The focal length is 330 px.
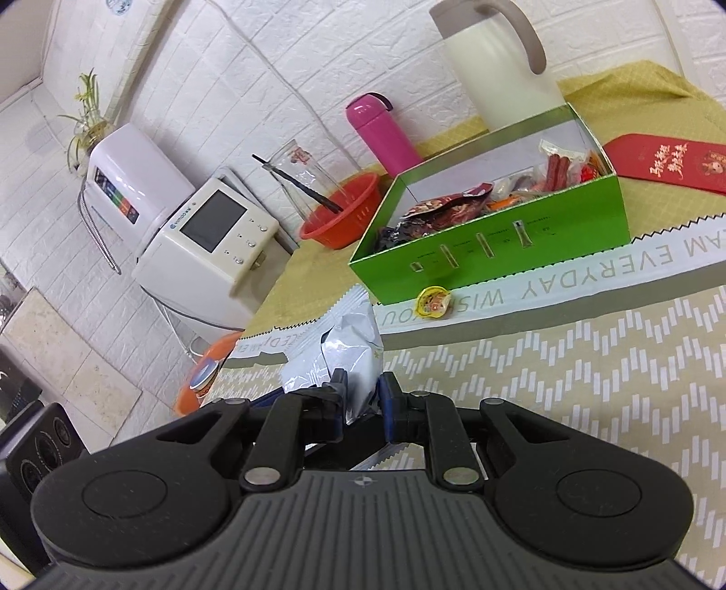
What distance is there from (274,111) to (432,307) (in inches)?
21.53

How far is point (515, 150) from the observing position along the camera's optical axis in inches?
15.08

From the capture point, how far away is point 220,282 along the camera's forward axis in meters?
0.70

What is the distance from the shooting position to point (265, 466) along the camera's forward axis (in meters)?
0.06

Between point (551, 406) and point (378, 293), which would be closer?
point (551, 406)

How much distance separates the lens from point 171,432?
0.219ft

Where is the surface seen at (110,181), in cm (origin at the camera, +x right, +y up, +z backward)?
(-59.9, 26.7, -59.9)

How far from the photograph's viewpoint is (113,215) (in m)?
0.70

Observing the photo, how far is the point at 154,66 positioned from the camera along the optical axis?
22.33 inches

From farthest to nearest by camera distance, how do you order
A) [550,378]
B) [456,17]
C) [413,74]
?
1. [413,74]
2. [456,17]
3. [550,378]

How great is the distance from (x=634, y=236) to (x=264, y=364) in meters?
0.48

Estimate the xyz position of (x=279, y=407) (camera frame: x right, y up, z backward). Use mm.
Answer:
(-24, -31, -88)

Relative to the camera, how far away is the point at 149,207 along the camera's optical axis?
648 millimetres

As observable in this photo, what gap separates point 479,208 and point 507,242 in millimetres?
63

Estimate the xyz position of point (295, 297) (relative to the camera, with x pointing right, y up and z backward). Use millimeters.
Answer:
(-120, -5, -576)

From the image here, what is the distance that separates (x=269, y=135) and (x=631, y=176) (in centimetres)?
66.5

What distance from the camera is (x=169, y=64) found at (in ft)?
1.83

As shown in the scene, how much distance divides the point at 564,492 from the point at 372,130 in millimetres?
534

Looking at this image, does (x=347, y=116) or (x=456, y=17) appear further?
(x=347, y=116)

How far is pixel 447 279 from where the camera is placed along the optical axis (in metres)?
0.32

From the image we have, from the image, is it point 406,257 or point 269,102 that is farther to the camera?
point 269,102

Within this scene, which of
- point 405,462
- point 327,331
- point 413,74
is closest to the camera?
point 327,331

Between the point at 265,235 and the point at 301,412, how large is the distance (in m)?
0.74
